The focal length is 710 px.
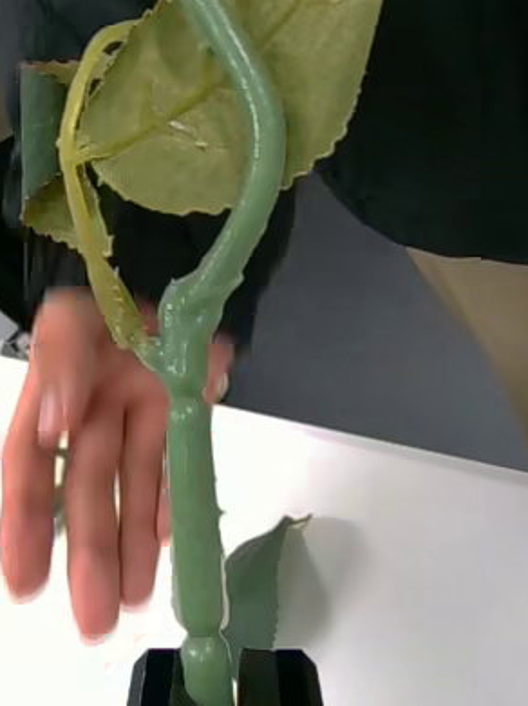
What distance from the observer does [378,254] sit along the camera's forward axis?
6.193 ft

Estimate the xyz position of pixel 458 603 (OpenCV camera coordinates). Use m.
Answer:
(0.102, 0.132, 0.389)

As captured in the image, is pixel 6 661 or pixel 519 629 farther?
pixel 6 661

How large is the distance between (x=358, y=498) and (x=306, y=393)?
117.8 cm

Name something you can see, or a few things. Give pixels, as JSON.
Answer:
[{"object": "red rose", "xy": [212, 279]}]

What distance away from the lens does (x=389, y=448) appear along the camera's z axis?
479 mm

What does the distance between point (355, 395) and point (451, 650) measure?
1.200 metres

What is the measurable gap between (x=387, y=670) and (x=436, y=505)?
99 millimetres

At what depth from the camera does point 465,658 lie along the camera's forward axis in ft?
1.209

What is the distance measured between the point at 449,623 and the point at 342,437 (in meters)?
0.152

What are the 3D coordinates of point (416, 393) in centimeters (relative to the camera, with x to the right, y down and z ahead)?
(31.2, 8.1, 149.6)

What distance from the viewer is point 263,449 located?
1.741 feet

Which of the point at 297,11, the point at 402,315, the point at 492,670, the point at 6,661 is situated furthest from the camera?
the point at 402,315

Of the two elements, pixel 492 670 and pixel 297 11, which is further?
pixel 492 670

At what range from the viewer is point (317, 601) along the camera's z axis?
42.6 centimetres

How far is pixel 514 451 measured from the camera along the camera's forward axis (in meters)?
1.299

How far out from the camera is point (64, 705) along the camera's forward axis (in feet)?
1.477

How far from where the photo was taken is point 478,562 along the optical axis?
1.312ft
